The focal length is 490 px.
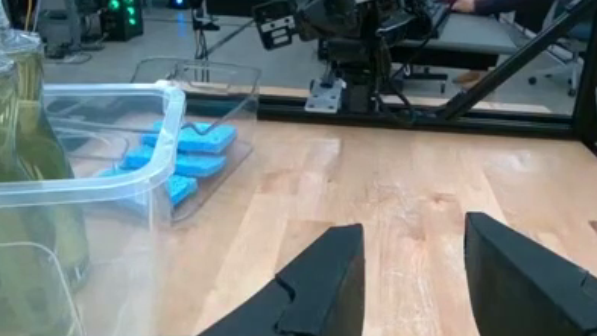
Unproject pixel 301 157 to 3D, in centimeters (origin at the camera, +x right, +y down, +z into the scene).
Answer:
(0.7, -1.5, 66.2)

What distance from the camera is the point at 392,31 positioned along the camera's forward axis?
27.16 inches

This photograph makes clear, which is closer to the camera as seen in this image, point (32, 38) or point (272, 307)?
point (272, 307)

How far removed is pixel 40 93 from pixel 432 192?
0.408 meters

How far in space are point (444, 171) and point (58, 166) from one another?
442 millimetres

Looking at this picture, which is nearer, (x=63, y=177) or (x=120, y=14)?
(x=63, y=177)

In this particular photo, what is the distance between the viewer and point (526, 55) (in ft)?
2.266

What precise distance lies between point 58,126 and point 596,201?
1.876 ft

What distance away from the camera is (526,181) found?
0.603m

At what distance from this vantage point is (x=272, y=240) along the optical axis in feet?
1.608

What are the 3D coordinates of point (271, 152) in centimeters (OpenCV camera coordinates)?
(-3.4, -2.1, 67.7)

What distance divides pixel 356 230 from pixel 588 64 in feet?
2.467

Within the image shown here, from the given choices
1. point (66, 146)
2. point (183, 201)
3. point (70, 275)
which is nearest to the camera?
point (70, 275)

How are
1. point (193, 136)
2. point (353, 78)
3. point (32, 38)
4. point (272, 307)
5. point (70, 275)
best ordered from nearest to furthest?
1. point (272, 307)
2. point (70, 275)
3. point (32, 38)
4. point (193, 136)
5. point (353, 78)

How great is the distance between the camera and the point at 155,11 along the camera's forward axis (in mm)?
5592

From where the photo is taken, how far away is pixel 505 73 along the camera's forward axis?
70.6cm

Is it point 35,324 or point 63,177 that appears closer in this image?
point 35,324

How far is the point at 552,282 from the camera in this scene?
0.226ft

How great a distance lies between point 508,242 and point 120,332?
1.026 ft

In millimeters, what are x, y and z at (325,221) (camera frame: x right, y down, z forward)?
(31, 55, 520)

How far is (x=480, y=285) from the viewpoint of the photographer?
3.56 inches

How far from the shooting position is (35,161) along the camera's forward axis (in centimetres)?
34.6

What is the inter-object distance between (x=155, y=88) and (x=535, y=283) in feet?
1.308
